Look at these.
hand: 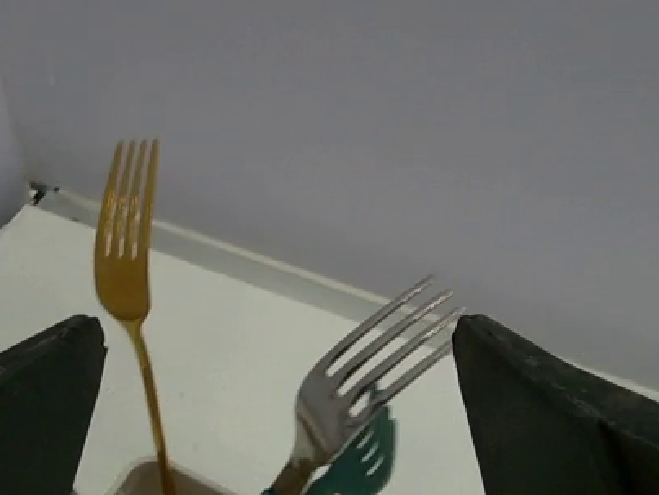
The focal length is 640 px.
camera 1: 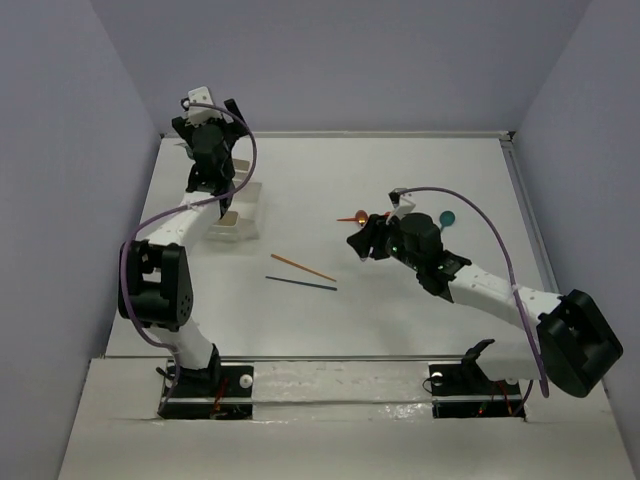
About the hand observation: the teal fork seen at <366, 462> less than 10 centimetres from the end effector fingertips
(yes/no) yes
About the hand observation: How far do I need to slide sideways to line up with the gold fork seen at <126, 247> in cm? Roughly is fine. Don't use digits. left five centimetres
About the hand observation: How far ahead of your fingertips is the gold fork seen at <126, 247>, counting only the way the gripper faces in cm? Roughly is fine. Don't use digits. five centimetres
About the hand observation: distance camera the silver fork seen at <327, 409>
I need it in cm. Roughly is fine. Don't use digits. nineteen centimetres
